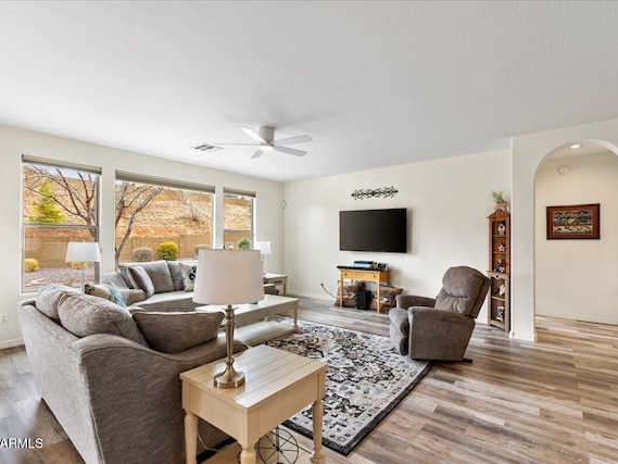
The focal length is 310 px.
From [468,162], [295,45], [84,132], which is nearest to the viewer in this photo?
[295,45]

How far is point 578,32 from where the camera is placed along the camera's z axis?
1.95 meters

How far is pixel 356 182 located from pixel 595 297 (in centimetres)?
420

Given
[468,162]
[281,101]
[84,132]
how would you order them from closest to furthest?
[281,101]
[84,132]
[468,162]

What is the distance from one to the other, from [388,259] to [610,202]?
3.35m

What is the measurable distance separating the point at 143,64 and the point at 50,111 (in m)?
1.68

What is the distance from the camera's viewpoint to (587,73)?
2414mm

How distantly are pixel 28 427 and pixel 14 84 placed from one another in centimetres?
273

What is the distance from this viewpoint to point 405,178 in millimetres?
5429

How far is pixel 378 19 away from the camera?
1847mm

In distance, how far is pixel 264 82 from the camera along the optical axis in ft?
8.50

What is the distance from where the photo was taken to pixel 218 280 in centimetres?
142

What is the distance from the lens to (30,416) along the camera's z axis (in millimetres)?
2169

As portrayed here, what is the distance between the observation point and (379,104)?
9.92 feet

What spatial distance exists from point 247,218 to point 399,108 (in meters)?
4.29

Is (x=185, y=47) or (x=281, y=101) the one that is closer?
(x=185, y=47)

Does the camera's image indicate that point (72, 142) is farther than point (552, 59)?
Yes

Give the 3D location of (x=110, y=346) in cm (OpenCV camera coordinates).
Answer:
(-89, 51, 138)

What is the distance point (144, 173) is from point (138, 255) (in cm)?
132

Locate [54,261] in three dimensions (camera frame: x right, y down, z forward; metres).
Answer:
(-3.37, 0.39, 4.09)

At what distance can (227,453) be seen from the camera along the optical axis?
1.80 m

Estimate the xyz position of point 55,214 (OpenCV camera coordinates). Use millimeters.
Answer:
(-3360, -231, 4095)

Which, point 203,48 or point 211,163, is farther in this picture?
point 211,163
